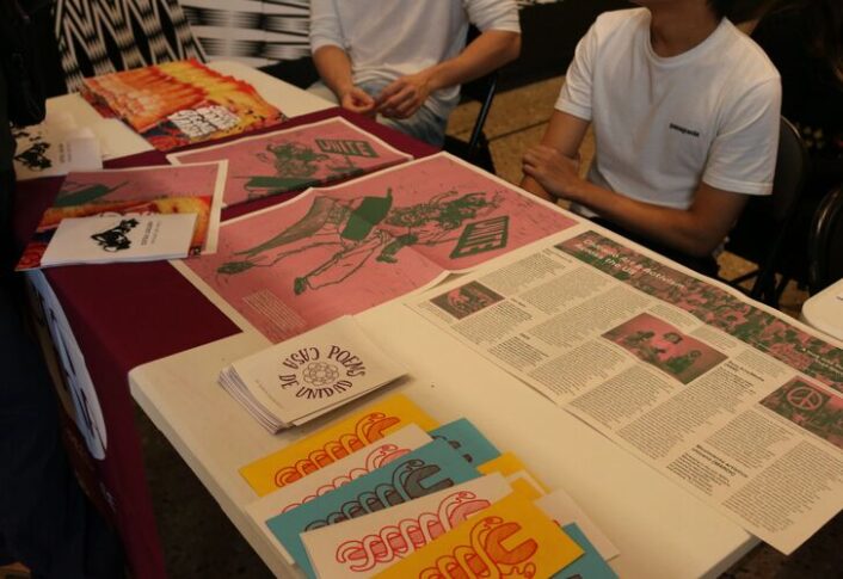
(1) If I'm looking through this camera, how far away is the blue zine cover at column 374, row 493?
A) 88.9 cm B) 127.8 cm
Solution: B
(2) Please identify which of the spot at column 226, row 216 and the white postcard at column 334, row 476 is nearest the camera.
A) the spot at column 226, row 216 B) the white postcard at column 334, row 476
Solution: B
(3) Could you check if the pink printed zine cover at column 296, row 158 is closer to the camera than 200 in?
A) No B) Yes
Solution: B
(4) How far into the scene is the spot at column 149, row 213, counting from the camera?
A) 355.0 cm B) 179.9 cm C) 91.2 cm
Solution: B
